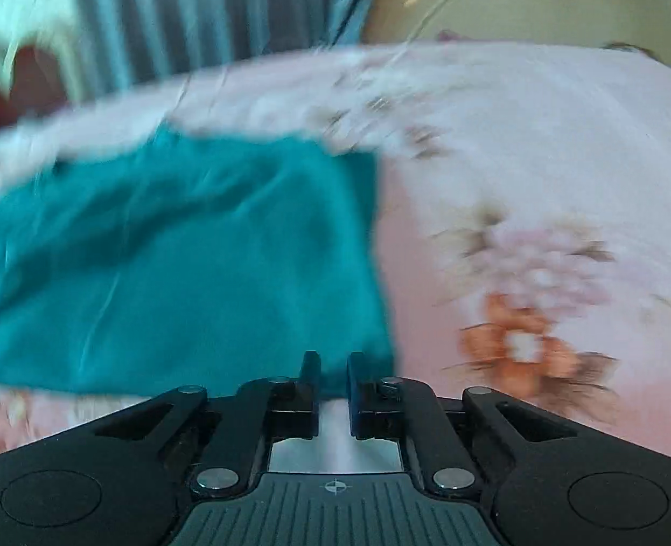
Query: From where this photo was taken, how far away is the floral sheet seen at (552, 163), in mm? If something is missing from the image, reply can't see it.
Result: 300
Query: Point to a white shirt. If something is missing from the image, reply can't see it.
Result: can't see it
Query: Estimate the distance between the camera and the teal shirt seen at (175, 270). I need it in mm. If something is missing from the image, reply can't see it.
Result: 237
